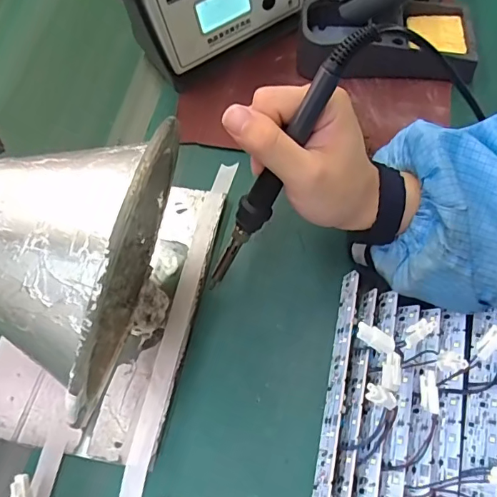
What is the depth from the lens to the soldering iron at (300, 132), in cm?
28.9
